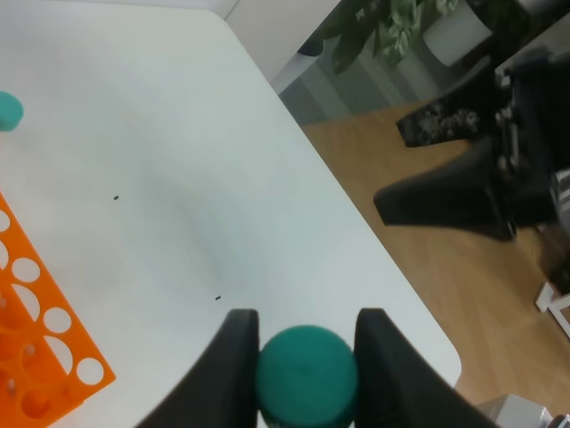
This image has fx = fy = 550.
camera distance: the spot at column 405, row 414 less than the spot at column 157, row 119?
Answer:
Yes
How far away does the spot at column 181, row 274 sit from the point where this was shot? Report lengths in cm. Digits only.
Answer:
37.1
Taking depth into account, what's the distance between the spot at column 43, row 211 and the spot at column 405, row 414? Report lengths in cm. Digits only.
Answer:
30.6
In terms of distance to the camera, which is greater: the spot at column 163, row 140 or the spot at column 43, row 211?
Answer:
spot at column 163, row 140
In this picture, how far from the camera is the spot at column 126, row 330? Report lengths in cm. Digits only.
Answer:
32.7
